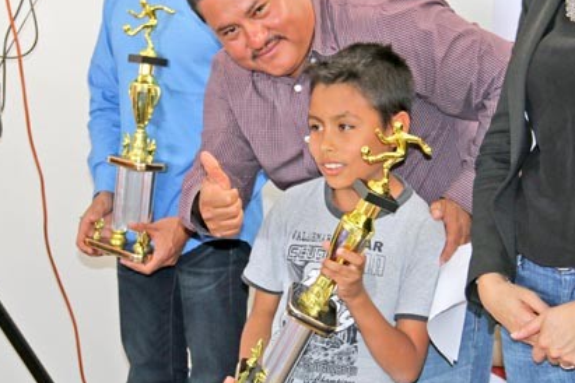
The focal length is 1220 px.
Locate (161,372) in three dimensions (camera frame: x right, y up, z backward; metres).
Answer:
(-0.27, -0.39, -2.66)

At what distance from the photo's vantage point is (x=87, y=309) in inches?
147

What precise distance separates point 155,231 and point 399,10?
68cm

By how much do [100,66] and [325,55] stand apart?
88cm

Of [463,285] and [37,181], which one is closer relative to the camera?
[463,285]

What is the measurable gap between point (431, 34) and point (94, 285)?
1.99 m

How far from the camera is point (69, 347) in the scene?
3718mm

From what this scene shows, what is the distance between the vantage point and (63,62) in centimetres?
356

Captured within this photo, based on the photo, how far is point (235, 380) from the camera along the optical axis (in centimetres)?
191

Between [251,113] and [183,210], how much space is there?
0.21 meters

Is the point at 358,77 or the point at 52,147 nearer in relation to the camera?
the point at 358,77

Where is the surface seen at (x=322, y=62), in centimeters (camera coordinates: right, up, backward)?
(6, 21, -197)

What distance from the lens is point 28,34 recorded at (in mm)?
3512

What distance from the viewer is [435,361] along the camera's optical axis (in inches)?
77.2

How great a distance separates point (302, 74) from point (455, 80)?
253 mm

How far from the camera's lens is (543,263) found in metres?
1.63

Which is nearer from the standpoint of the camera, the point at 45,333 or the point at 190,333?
the point at 190,333

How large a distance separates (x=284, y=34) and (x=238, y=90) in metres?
0.19

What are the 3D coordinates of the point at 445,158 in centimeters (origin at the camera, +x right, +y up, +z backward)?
(26, 5, -202)

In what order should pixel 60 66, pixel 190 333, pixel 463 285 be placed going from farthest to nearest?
pixel 60 66 > pixel 190 333 > pixel 463 285

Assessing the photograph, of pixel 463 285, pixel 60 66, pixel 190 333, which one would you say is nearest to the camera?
pixel 463 285

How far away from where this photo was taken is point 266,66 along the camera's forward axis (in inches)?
78.9

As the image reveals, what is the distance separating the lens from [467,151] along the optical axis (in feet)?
6.55
